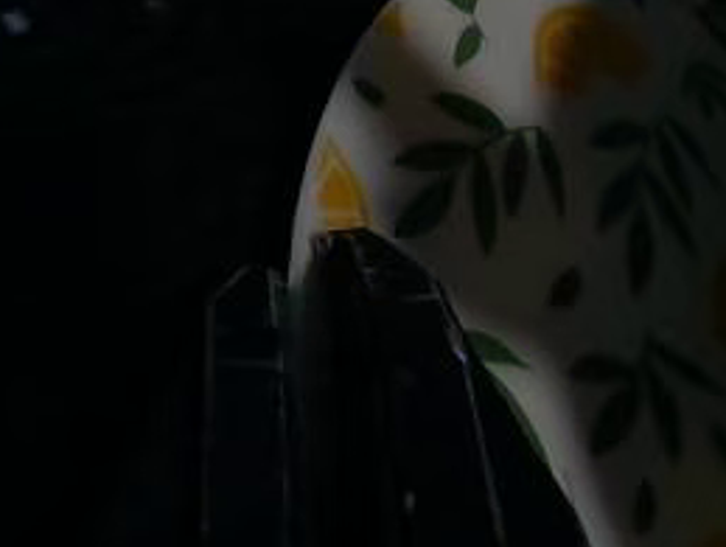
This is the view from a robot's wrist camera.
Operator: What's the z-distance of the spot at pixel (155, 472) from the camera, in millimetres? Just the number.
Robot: 76
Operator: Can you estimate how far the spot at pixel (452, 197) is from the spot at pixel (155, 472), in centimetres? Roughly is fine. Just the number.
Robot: 7
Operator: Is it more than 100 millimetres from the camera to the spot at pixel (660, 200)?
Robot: yes
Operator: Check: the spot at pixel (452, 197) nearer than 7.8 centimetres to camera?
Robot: no
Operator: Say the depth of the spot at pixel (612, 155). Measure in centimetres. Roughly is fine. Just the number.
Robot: 16
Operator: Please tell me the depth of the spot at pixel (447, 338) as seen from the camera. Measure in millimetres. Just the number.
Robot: 88
